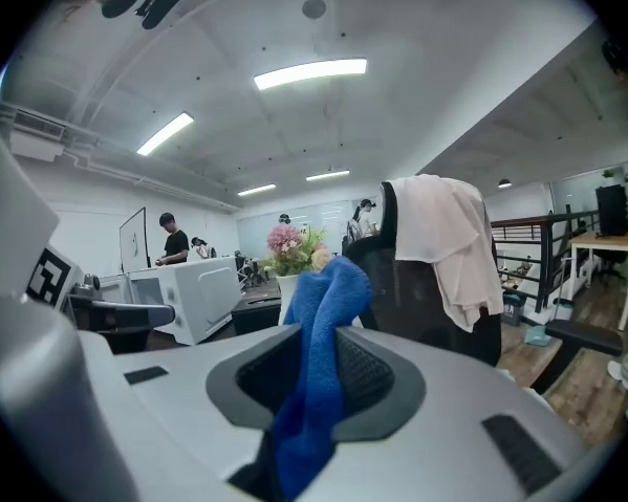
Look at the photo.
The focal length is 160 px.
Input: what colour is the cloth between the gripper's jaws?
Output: blue
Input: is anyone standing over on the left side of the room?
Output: yes, someone in a dark top
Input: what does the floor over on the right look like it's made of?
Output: it looks like wood or wood-style planks.
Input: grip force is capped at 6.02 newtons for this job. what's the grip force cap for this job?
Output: 6.02 newtons
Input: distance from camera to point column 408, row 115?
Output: Approximately 2.27 meters.
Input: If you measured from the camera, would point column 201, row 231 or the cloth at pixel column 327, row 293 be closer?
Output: The cloth at pixel column 327, row 293, it seems.
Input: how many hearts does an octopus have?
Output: an octopus has three hearts.
